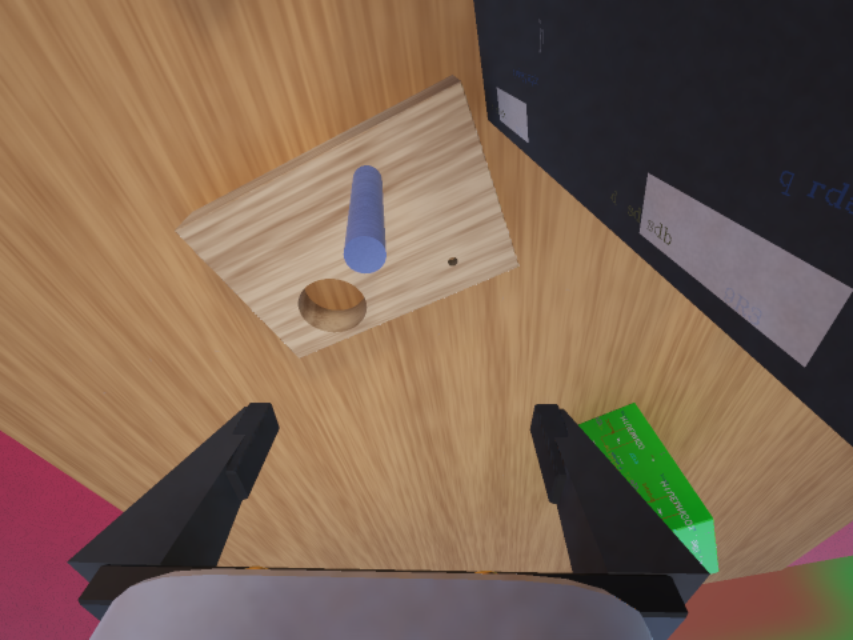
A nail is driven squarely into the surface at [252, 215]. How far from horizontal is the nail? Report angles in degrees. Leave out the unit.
90
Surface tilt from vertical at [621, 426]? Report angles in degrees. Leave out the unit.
0
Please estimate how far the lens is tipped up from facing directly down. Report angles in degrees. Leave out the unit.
40
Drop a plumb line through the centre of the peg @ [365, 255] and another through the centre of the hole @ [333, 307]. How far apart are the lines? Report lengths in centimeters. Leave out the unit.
7.2
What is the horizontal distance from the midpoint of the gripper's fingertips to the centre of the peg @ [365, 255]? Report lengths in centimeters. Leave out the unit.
3.4
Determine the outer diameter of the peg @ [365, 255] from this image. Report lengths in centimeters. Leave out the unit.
1.3
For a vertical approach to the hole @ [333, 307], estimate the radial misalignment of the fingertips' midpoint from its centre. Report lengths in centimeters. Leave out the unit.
4.8
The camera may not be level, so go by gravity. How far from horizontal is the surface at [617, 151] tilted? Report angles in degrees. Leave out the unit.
90
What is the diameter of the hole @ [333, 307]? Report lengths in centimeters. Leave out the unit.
3.6
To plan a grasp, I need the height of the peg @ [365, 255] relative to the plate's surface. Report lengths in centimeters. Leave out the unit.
6.6
